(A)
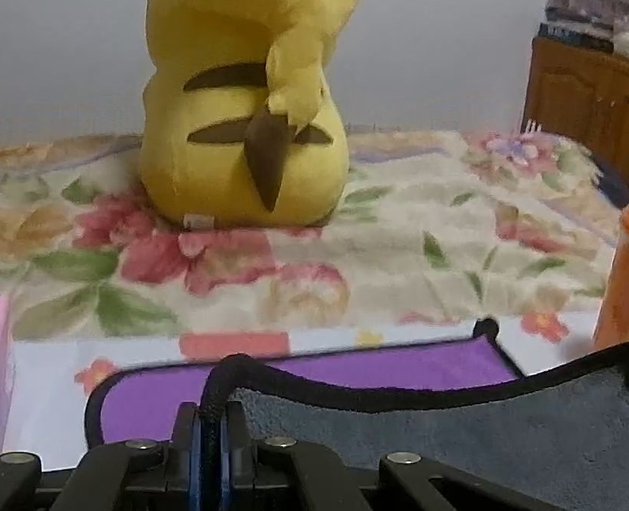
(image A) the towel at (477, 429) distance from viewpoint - 24 centimeters
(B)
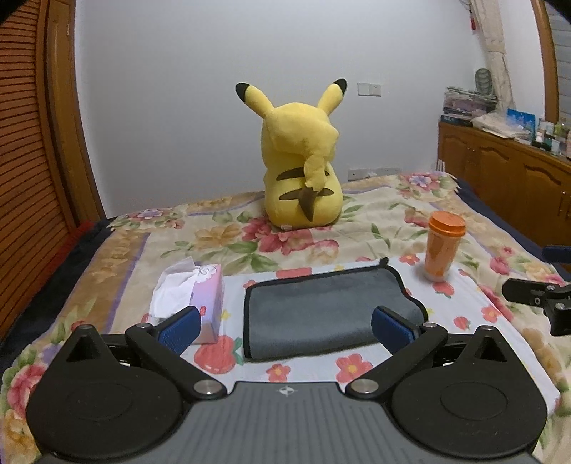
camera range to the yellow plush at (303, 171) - 72 centimeters
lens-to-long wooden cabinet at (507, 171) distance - 111 centimeters
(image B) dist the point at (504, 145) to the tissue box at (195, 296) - 169 centimeters
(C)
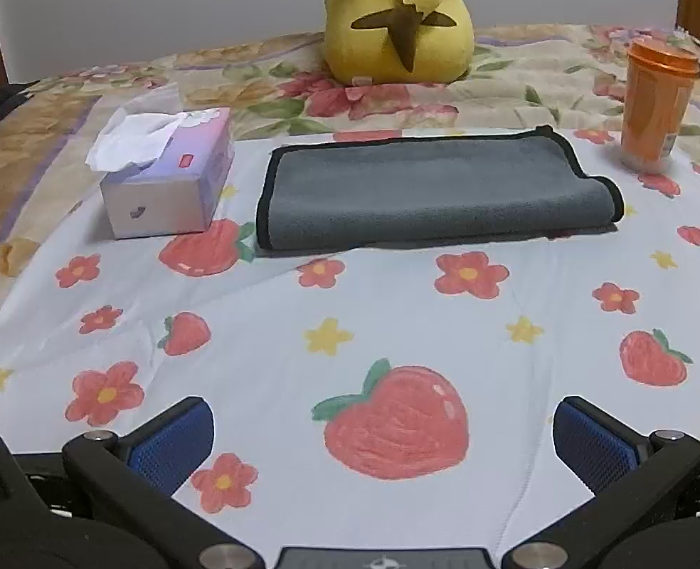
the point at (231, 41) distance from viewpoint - 168 centimeters
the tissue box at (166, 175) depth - 41 centimeters
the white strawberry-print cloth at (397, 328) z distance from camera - 34 centimeters
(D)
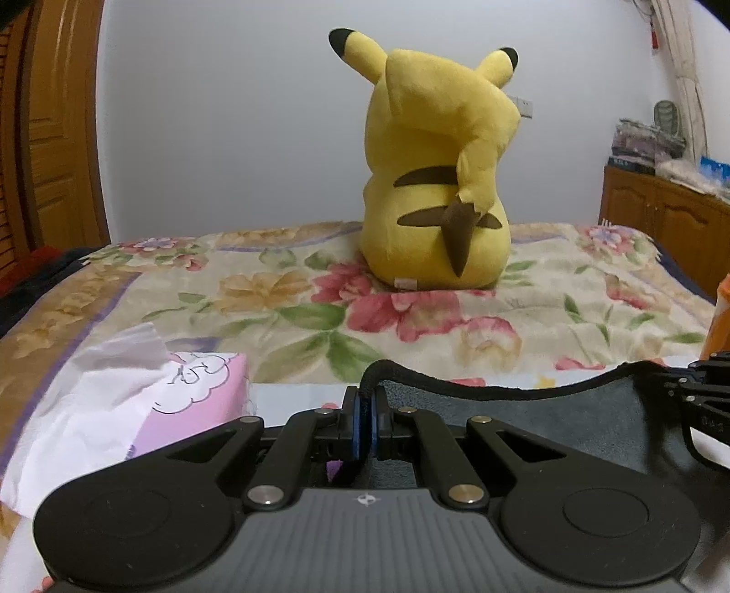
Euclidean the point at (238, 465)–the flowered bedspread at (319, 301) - 41 centimeters
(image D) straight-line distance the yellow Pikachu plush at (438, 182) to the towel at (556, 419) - 34 centimeters
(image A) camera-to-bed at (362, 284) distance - 54 centimeters
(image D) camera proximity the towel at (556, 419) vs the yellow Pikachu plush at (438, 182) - the towel
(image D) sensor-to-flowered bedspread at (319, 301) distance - 47 centimeters
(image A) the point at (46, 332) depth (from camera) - 40 centimeters
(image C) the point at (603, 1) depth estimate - 162 centimeters
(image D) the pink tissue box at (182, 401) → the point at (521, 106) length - 172 centimeters
